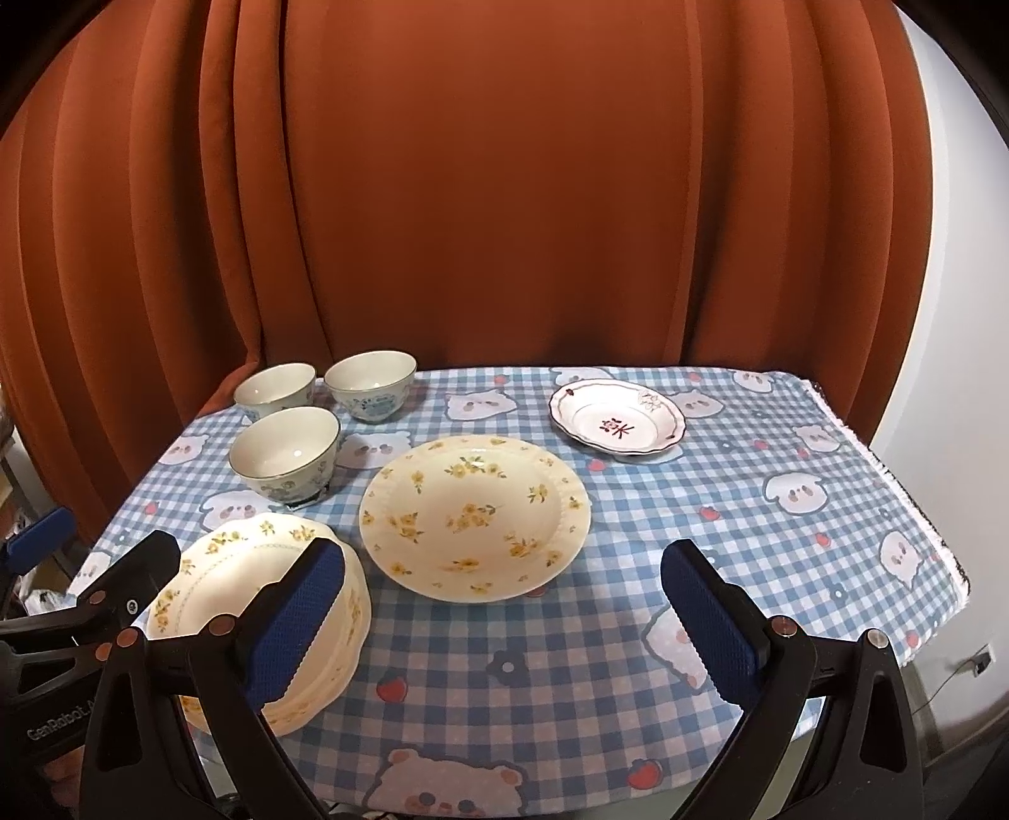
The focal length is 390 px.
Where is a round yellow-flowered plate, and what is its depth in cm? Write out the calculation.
Position in the image: (473, 513)
Edges: (358, 519), (590, 519)
Size in pixels = 590 − 358 = 232 px
True size ≈ 19.9 cm
Depth = focal length × true size ÷ size in pixels = 390 × 19.9 ÷ 232 = 33.5 cm
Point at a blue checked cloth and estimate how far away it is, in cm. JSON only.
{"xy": [757, 505], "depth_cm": 36.5}
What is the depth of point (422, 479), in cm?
38.0
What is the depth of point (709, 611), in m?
0.08
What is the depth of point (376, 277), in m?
0.53
